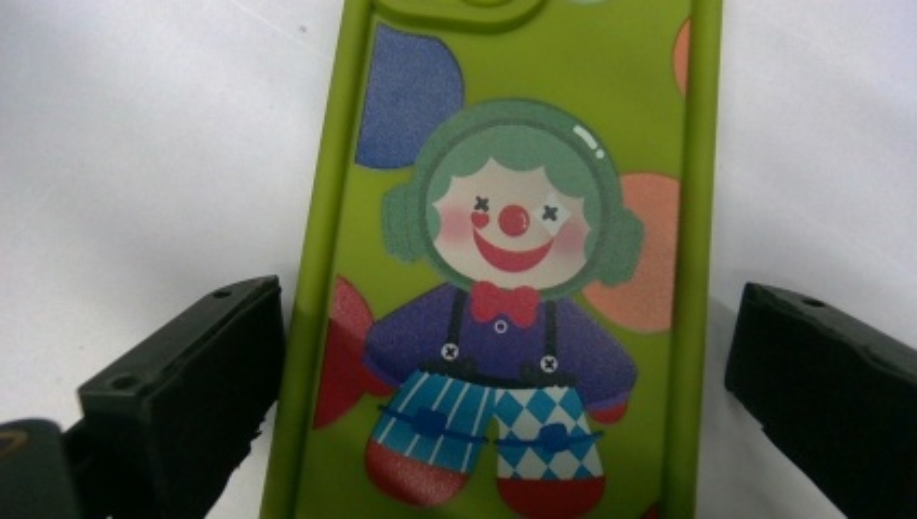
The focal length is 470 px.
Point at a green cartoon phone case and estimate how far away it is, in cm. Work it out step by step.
Pixel: (492, 394)
Endpoints: (305, 249), (706, 268)
Size in pixels = √((706 - 305)² + (268 - 249)²) = 401 px
Real size ≈ 7.2 cm
Depth = focal length · real size / size in pixels = 470 · 7.2 / 401 = 8.4 cm
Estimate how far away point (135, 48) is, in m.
0.108
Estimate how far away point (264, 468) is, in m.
0.084
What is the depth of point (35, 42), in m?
0.109
